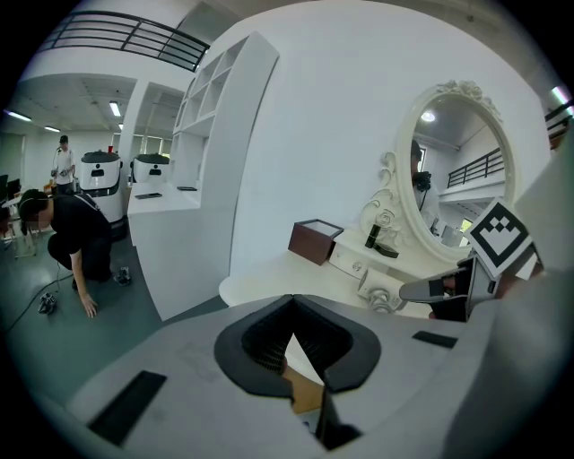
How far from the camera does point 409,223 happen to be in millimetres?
357

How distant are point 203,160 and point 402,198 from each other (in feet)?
4.919

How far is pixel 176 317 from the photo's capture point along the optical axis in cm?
66.7

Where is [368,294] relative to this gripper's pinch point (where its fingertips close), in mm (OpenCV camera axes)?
(167, 92, 153)

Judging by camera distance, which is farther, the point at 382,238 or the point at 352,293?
the point at 382,238

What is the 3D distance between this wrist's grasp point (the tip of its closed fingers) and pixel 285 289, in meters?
0.183

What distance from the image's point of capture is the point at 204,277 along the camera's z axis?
0.825m

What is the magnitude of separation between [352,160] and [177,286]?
3.717ft

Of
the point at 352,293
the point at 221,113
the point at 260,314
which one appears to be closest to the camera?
the point at 260,314

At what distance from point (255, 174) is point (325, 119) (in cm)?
46.3

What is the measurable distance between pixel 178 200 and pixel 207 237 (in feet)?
0.951

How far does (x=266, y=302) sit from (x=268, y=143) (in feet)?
2.558

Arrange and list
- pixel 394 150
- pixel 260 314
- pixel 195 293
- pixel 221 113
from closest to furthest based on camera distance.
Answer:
pixel 260 314, pixel 394 150, pixel 221 113, pixel 195 293

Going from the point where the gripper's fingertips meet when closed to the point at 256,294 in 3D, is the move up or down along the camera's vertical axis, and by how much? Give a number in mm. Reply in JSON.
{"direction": "down", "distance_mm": 72}

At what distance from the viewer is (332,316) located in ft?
0.234

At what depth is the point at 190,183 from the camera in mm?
1076

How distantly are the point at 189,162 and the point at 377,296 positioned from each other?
1524mm

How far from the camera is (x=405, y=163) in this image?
1.089 feet

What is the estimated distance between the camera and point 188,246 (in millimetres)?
664

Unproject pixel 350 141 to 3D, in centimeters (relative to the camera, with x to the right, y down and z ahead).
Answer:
(23.5, -34.7, 44.9)

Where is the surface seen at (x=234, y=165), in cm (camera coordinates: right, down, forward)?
(-32.7, -38.2, 72.5)

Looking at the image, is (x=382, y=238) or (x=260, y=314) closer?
(x=260, y=314)

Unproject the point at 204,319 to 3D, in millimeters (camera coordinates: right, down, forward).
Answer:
(-50, 53, 63)

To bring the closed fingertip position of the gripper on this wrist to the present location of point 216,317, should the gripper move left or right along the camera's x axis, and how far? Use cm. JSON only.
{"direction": "left", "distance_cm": 5.2}

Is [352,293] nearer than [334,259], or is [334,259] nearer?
[352,293]

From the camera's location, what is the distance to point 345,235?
17.52 inches

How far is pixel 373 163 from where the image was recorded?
1.378ft
